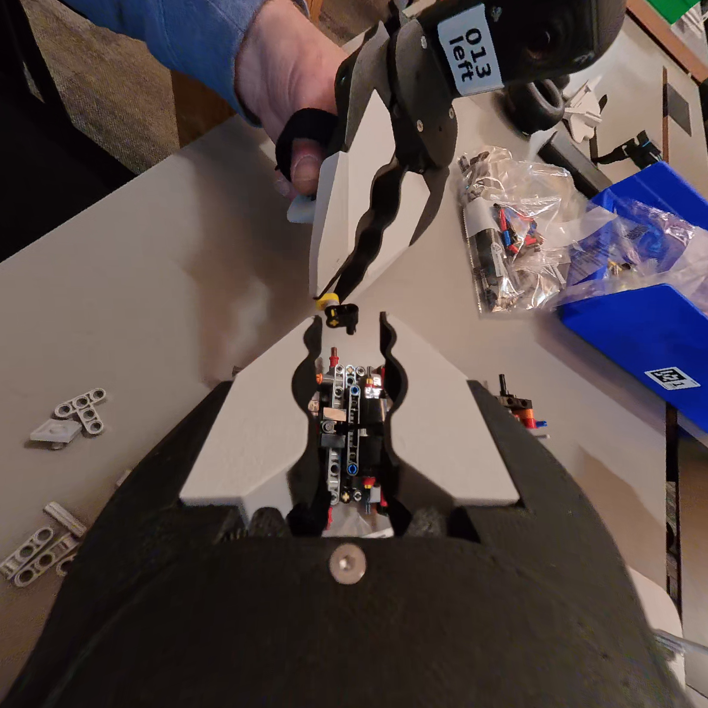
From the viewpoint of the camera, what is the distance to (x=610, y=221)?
360 mm

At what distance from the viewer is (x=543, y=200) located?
368 mm

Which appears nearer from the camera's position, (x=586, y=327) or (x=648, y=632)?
(x=648, y=632)

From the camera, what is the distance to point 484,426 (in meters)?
0.08

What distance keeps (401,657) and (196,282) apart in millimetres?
236

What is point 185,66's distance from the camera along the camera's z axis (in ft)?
0.69

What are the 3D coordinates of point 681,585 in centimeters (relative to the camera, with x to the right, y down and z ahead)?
(31.4, 22.1, 30.7)

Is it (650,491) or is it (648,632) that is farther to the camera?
(650,491)

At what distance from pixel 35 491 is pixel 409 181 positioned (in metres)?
0.26

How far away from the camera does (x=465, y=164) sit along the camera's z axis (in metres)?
0.37

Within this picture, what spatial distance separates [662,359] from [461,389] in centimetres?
39.2

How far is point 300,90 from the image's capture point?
0.17 m

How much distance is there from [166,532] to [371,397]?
0.518 feet

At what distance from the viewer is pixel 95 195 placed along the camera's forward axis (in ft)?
0.95

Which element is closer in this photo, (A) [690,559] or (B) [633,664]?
(B) [633,664]

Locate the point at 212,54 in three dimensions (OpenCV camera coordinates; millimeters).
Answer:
(-91, -192, 195)

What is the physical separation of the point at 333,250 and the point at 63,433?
169 millimetres

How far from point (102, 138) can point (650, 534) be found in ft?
5.11

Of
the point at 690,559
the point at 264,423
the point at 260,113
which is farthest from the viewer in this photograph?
the point at 690,559

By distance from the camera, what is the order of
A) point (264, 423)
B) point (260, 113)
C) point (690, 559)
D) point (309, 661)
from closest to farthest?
point (309, 661) → point (264, 423) → point (260, 113) → point (690, 559)

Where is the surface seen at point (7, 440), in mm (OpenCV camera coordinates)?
(-180, 44, 161)

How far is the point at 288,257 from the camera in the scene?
25.7 cm

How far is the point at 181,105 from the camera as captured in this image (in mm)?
576
